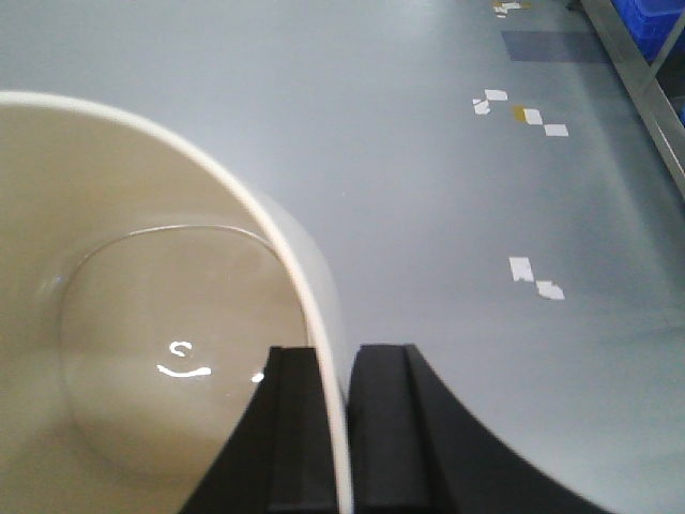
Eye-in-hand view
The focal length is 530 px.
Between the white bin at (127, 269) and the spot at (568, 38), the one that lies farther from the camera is the spot at (568, 38).
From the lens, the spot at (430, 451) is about 7.8cm away.
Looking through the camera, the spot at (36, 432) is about 16.5cm away.
